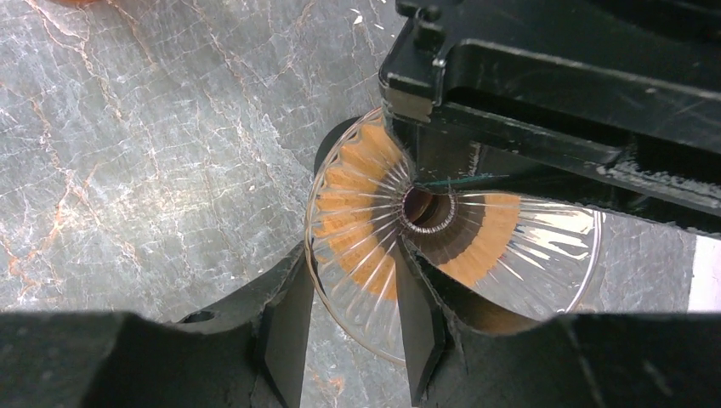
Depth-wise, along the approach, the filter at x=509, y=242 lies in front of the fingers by 2 cm.
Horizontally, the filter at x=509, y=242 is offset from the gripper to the right.
